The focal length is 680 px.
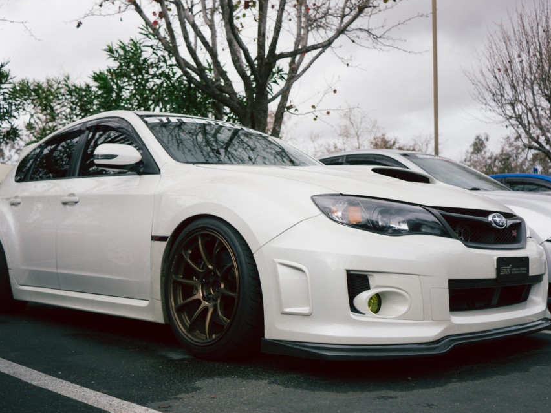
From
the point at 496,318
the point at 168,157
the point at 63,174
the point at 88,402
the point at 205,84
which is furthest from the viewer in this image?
the point at 205,84

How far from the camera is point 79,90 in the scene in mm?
11151

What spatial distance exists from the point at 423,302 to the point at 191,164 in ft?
5.41

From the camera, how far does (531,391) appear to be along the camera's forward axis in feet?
9.96

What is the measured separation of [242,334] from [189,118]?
6.30 ft

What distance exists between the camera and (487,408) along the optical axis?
110 inches

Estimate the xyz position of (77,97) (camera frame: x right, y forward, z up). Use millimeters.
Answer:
(-3233, 11180, 1787)

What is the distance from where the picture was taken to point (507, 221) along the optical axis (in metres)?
3.86

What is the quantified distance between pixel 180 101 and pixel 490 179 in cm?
584

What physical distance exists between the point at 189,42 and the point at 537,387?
8608 millimetres

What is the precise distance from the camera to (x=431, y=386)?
3.16m

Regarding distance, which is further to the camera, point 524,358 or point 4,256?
point 4,256

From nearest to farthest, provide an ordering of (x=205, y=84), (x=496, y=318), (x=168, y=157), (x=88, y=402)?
(x=88, y=402) < (x=496, y=318) < (x=168, y=157) < (x=205, y=84)

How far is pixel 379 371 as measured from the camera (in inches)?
137

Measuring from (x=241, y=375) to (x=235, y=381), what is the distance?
0.33 feet

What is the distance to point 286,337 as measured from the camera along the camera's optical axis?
10.8 feet

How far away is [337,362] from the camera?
144 inches

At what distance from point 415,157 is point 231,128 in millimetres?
2231

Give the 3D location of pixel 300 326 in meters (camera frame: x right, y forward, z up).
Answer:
(0.12, 3.26, -0.58)

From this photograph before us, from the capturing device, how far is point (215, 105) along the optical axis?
37.1ft

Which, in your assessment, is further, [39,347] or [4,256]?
[4,256]

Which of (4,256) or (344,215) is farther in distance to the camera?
(4,256)

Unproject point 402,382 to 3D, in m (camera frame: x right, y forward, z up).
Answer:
(0.61, 3.26, -0.85)
